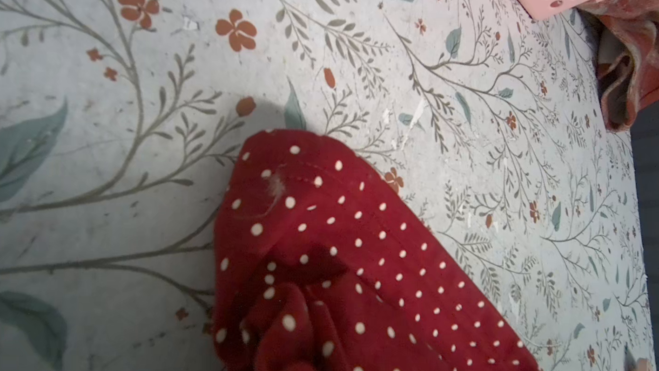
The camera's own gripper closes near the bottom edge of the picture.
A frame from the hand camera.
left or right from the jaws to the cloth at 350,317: Right
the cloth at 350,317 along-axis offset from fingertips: 1.6 cm
